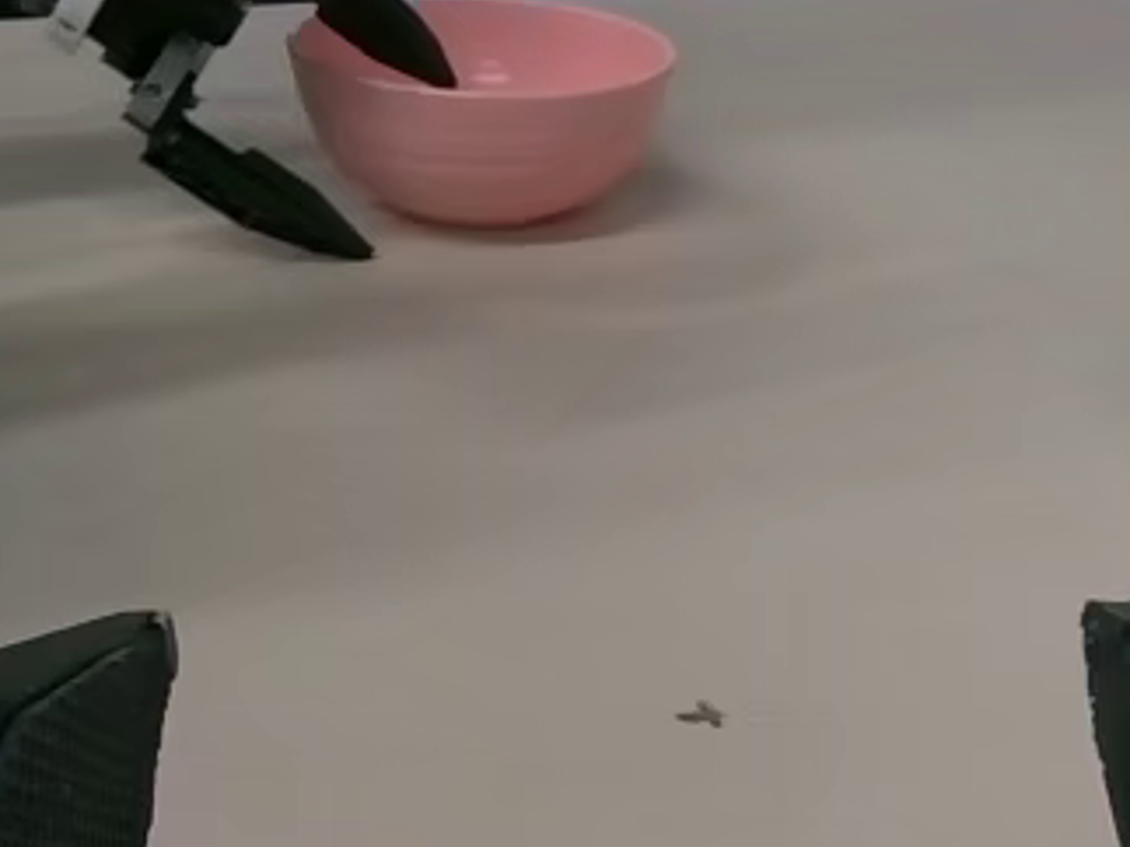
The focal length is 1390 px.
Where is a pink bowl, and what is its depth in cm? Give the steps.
Position in the image: (544, 127)
Endpoints: (309, 113), (655, 113)
Span in the image = 655 - 309 = 346 px
Real span ≈ 10.9 cm
Depth = focal length · real span / span in the image = 1390 · 10.9 / 346 = 43.8 cm
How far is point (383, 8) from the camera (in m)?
0.429
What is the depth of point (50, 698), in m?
0.079
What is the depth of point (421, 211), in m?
0.445
